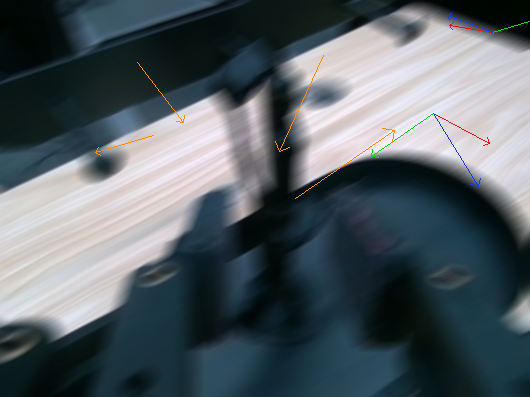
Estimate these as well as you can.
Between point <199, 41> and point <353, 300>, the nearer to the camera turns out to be point <353, 300>.
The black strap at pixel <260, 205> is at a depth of 17.2 cm.
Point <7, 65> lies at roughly 121.1 cm from the camera.
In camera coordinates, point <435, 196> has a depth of 31.6 cm.
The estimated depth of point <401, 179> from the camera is 32.7 cm.
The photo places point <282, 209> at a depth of 21.1 cm.
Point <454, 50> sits 46.4 cm from the camera.
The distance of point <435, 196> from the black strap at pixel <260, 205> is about 20.6 cm.
